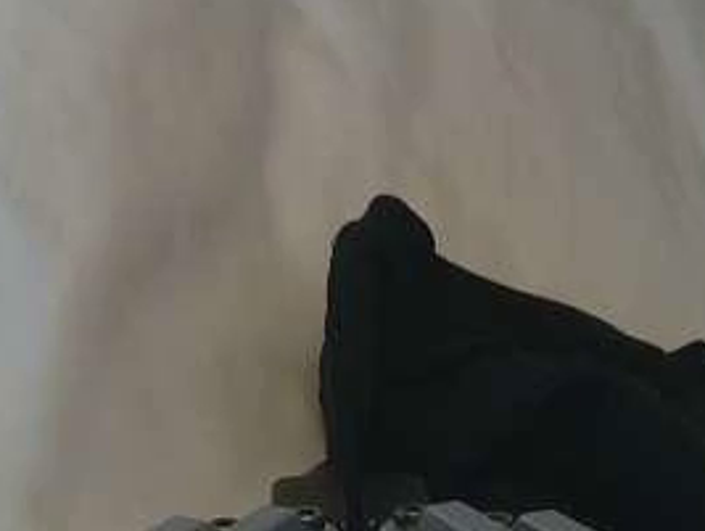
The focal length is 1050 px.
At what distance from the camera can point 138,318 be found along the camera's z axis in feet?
0.763

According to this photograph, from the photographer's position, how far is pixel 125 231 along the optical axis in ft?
0.812

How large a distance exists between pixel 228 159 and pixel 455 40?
0.648 feet

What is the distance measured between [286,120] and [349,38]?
0.081m

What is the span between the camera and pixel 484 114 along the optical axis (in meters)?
0.434

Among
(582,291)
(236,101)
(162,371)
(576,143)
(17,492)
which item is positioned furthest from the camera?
(576,143)

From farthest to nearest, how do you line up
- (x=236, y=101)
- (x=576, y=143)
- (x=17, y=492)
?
1. (x=576, y=143)
2. (x=236, y=101)
3. (x=17, y=492)

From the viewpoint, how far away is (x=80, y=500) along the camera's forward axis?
7.58 inches

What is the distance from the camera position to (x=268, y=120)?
32.6 centimetres

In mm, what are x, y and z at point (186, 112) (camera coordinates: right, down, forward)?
(-48, -44, 295)

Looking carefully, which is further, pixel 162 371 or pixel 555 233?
pixel 555 233

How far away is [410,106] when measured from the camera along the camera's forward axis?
1.301ft

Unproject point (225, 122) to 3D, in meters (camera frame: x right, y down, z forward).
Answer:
(-0.038, -0.042, 0.307)

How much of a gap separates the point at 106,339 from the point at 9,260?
0.089 ft

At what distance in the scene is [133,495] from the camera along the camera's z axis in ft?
0.657

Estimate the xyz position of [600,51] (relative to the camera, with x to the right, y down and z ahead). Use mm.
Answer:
(135, -117, 577)

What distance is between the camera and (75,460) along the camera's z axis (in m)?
0.198

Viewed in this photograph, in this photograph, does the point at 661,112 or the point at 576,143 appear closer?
the point at 576,143

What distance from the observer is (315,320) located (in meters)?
0.282

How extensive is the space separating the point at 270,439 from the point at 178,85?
11.5 centimetres

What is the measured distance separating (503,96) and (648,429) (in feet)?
0.725

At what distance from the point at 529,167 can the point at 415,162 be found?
0.076 m

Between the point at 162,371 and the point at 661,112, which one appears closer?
the point at 162,371
